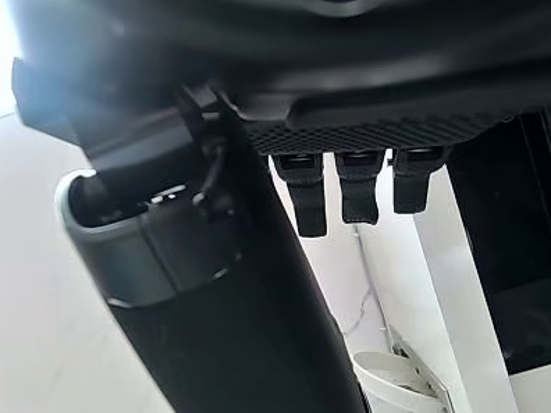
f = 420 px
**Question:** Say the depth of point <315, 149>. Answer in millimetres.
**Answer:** 90 mm

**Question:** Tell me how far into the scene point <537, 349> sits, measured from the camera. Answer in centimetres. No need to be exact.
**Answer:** 36 cm

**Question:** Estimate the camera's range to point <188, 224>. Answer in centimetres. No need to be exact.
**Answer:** 6 cm

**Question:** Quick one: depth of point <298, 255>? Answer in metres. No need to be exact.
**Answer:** 0.07 m

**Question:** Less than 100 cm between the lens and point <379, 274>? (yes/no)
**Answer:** yes

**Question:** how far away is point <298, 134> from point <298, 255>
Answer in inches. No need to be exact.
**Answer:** 1 in

